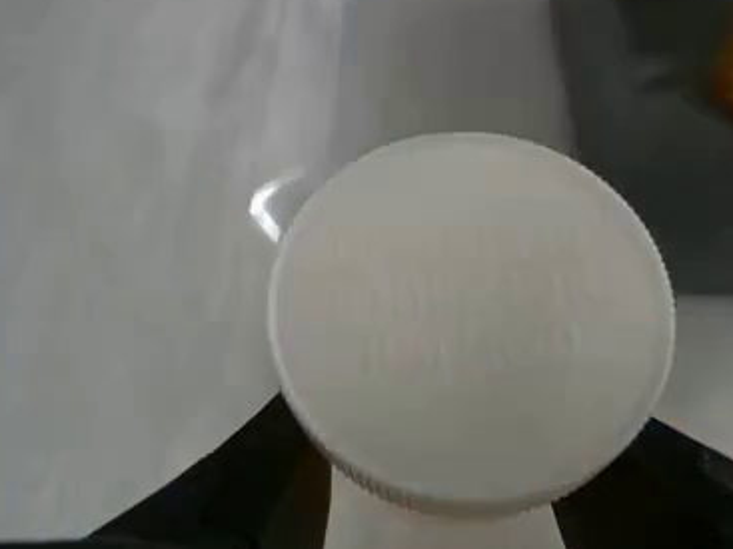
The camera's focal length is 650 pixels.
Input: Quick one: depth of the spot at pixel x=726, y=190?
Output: 0.178 m.
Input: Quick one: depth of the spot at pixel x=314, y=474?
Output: 0.086 m.
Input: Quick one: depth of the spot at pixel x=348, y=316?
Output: 0.070 m.
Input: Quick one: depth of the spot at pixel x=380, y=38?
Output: 0.293 m.
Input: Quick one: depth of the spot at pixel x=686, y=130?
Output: 0.173 m.
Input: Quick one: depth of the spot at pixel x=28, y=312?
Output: 0.212 m.
